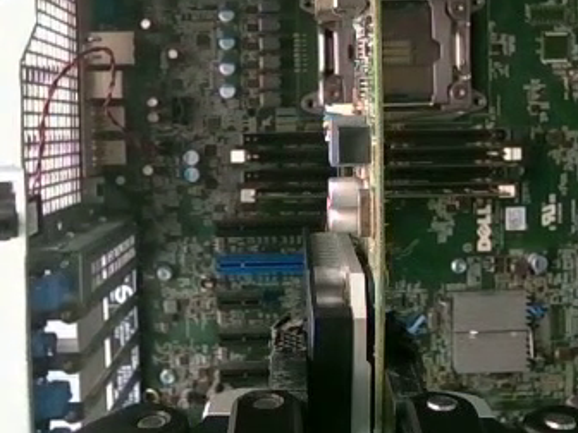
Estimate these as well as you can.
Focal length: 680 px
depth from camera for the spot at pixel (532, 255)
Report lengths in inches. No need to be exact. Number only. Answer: 15
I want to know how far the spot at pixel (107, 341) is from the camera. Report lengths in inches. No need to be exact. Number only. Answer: 13
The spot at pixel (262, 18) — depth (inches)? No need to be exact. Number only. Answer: 14
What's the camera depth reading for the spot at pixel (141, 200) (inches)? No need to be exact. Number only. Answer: 15
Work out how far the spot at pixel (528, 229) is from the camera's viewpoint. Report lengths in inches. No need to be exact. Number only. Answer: 15
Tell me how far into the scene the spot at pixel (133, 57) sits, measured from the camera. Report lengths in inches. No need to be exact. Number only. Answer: 13
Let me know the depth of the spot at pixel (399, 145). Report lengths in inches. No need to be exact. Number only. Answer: 15
